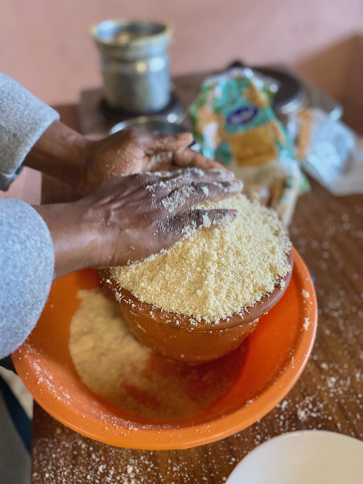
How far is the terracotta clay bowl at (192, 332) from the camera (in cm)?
46.7
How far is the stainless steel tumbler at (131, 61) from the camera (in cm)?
107.9
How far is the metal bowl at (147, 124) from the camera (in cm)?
105.2
